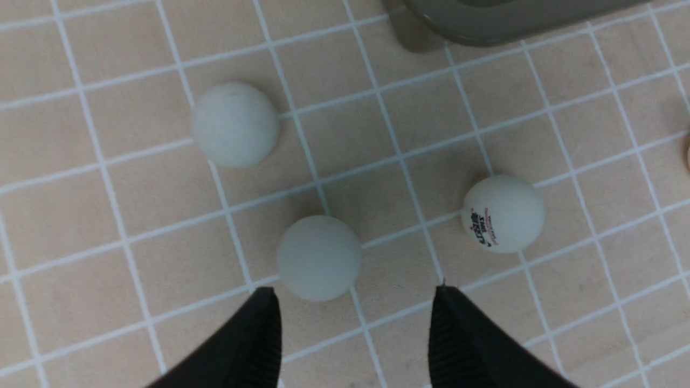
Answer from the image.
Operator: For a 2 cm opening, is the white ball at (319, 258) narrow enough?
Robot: no
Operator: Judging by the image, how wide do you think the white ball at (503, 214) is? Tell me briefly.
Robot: From the image, the width of the white ball at (503, 214) is estimated at 3.9 cm.
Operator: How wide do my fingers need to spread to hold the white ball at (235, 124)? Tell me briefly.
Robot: The width of the white ball at (235, 124) is 3.8 cm.
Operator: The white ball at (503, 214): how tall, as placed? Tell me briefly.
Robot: As it sits, the white ball at (503, 214) is 3.6 cm tall.
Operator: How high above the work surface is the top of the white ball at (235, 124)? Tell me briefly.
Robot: The top of the white ball at (235, 124) is 3.6 cm above the work surface.
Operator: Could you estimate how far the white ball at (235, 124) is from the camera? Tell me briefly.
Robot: Along the camera's viewing axis, the white ball at (235, 124) is 21.3 cm out.
